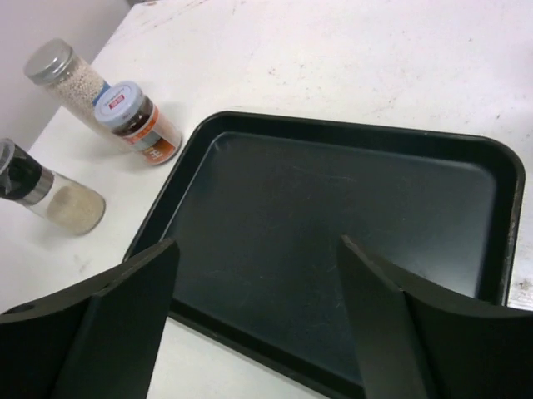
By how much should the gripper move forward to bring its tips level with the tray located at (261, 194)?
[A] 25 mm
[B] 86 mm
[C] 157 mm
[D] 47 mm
C
